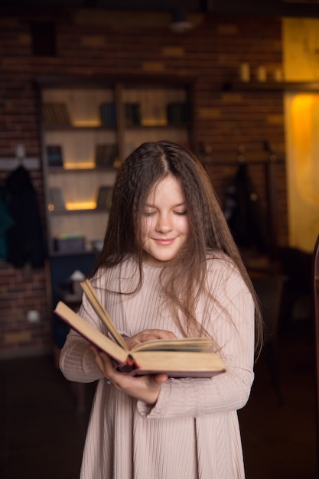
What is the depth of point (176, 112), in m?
5.363
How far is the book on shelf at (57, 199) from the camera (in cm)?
501.2
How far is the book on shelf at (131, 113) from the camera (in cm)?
519.5
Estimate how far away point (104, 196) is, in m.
5.148
